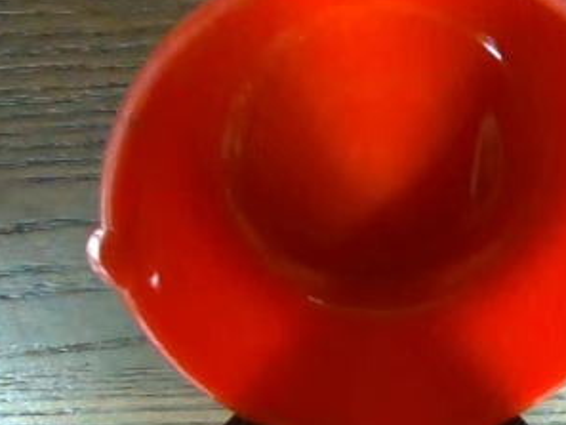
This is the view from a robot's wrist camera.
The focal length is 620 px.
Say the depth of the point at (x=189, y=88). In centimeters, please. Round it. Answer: 8 cm.
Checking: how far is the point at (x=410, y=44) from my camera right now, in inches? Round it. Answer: 3 in.
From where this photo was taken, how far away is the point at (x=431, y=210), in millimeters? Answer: 90 mm.
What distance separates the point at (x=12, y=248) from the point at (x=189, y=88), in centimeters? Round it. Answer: 4 cm.
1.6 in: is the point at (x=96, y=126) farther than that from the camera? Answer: Yes.
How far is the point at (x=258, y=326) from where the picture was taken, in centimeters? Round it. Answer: 9 cm.
